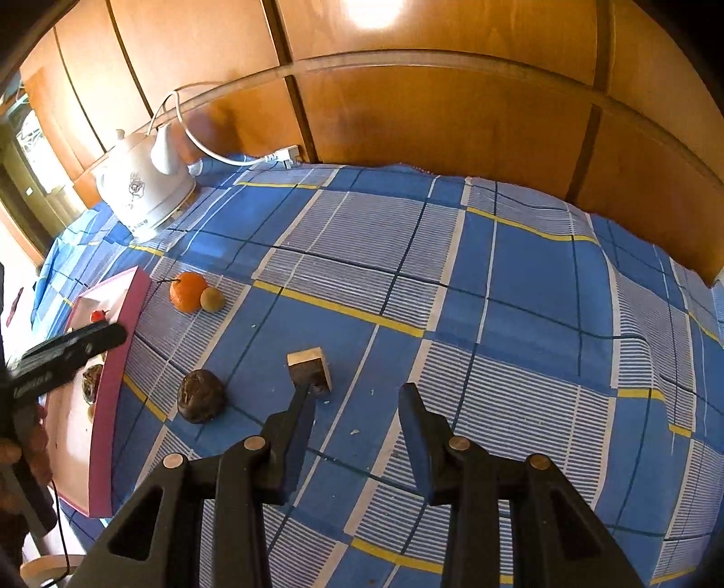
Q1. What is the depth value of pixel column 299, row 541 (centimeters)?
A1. Its depth is about 13.7 cm.

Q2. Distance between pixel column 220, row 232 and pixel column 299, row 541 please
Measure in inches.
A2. Approximately 13.2 in.

